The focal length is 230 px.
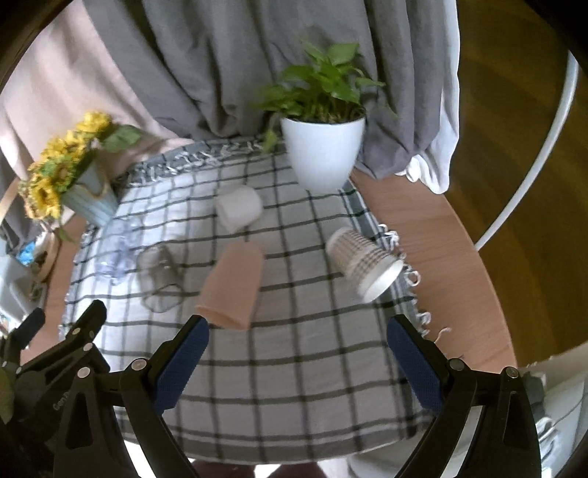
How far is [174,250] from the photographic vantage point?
0.368m

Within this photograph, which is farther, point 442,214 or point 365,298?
point 442,214

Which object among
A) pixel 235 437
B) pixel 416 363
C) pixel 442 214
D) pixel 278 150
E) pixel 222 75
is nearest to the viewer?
pixel 416 363

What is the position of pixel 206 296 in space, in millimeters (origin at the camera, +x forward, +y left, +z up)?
(247, 106, -52)

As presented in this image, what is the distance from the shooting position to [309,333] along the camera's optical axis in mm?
285

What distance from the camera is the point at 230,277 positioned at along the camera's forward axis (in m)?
0.267

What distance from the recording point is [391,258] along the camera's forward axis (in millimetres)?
262

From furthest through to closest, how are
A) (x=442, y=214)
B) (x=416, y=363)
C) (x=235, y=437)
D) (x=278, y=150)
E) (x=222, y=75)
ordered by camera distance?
(x=278, y=150) > (x=442, y=214) > (x=222, y=75) > (x=235, y=437) > (x=416, y=363)

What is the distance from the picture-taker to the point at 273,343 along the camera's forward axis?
280mm

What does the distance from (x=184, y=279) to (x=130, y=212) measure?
0.281 meters

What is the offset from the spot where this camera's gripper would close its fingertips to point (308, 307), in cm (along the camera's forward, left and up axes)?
(17.6, -1.4, -3.8)

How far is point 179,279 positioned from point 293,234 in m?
0.207

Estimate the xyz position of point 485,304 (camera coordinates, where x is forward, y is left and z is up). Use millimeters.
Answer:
(282, -324, -89)

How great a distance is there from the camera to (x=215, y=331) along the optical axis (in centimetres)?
29.1

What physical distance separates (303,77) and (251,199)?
0.666ft

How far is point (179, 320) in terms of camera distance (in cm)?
30.1

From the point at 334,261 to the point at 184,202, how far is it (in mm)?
335

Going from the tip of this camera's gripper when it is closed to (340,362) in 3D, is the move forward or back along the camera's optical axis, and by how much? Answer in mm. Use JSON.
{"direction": "forward", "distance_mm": 132}

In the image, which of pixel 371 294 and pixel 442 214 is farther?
pixel 442 214

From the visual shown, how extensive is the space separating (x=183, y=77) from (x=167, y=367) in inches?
19.76

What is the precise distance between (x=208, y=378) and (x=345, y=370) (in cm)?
18.1

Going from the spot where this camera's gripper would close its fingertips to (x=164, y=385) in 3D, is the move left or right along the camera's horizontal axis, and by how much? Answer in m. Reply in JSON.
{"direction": "left", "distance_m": 0.050}

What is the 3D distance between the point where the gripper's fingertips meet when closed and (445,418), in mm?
98

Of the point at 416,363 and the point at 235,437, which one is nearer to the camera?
the point at 416,363

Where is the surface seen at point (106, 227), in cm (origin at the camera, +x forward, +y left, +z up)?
(42.3, 48.8, 6.6)

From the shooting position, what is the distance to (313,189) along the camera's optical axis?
0.416 m

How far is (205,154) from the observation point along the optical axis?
1.559 ft
